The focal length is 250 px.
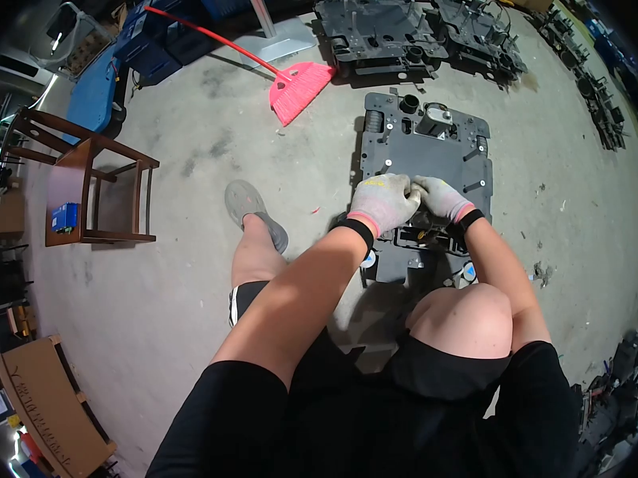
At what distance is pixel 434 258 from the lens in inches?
26.54

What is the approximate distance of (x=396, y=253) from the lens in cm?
65.4

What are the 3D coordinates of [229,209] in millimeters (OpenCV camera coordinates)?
(-305, -105, 798)

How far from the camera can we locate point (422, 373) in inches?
11.41

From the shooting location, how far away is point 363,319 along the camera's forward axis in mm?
806

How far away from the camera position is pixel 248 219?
27.91 inches

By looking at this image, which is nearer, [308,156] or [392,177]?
[392,177]

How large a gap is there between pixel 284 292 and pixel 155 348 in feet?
3.332

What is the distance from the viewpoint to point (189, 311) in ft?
2.810

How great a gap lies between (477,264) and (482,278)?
0.029 meters

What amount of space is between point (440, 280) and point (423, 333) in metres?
0.388

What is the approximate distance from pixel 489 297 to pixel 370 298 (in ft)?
1.804

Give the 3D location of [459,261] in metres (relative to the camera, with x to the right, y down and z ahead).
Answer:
(0.421, 0.062, 0.647)

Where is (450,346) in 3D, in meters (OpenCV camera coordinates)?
(0.175, 0.138, 0.266)

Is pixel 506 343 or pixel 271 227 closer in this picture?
pixel 506 343

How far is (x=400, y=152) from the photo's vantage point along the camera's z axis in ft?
2.100

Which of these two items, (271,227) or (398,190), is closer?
(398,190)

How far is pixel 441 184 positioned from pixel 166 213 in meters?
0.966

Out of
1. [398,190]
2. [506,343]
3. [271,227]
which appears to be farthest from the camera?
[271,227]

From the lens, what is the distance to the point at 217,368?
21.3 centimetres

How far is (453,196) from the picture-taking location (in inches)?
17.38

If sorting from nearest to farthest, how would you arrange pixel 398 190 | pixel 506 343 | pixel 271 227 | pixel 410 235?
pixel 506 343, pixel 398 190, pixel 410 235, pixel 271 227

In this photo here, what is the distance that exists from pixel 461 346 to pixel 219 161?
3.052 feet
